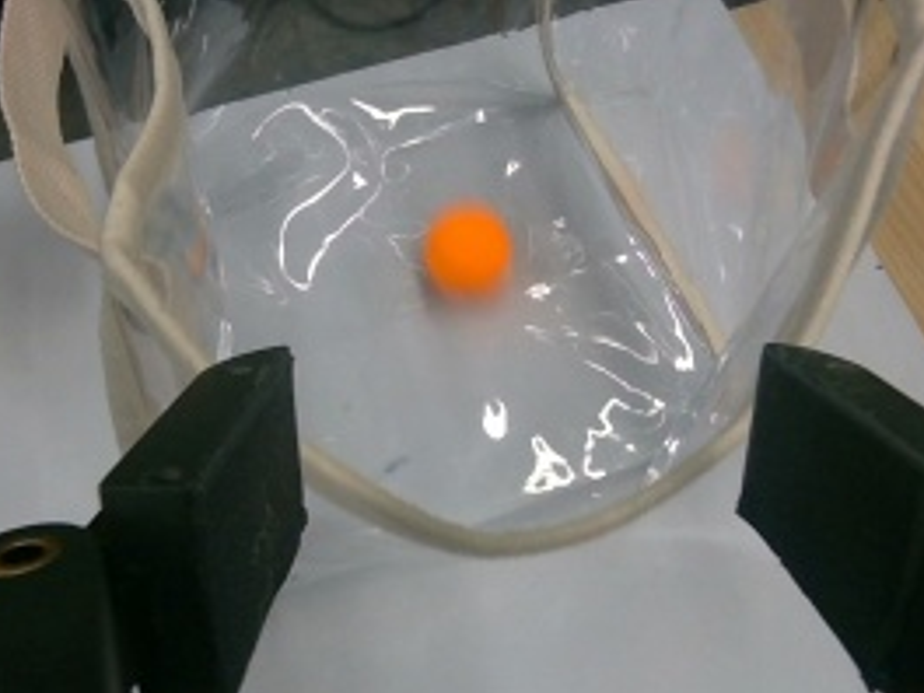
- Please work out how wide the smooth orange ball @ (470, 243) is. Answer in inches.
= 1.6
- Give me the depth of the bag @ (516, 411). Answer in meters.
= 0.340
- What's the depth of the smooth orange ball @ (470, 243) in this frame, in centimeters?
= 35.1
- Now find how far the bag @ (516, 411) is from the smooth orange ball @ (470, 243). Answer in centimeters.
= 8.1
